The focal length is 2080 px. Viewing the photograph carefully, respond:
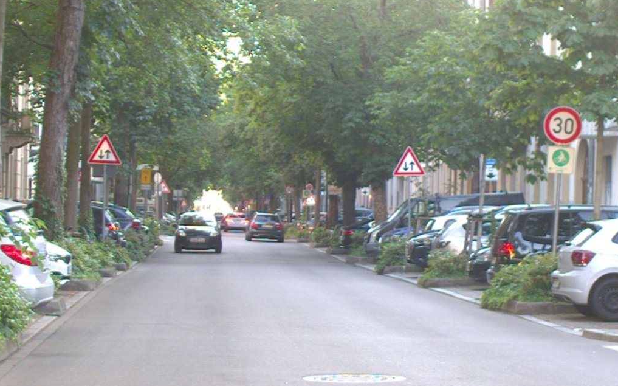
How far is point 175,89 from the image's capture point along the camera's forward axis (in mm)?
54965

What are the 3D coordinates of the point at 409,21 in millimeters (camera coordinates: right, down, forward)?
(3139, -5307, 65202)

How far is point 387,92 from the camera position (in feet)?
216

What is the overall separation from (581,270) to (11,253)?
31.8 ft

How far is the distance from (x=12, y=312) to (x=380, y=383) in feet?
13.1

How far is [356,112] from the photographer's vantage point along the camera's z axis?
66681 mm

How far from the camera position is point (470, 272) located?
43.0 metres

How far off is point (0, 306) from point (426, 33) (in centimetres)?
4901

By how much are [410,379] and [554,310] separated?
1334 cm

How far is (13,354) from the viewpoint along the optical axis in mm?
18898

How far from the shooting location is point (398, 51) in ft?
210

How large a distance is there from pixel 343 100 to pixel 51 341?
5420 cm

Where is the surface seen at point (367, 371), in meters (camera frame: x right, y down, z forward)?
(0.51, 1.54, 18.09)

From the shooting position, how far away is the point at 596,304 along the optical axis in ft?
94.1

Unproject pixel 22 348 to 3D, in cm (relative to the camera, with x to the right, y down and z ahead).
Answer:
(-267, 144, 1937)

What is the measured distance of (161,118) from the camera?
60846mm

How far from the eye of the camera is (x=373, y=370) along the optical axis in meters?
18.3
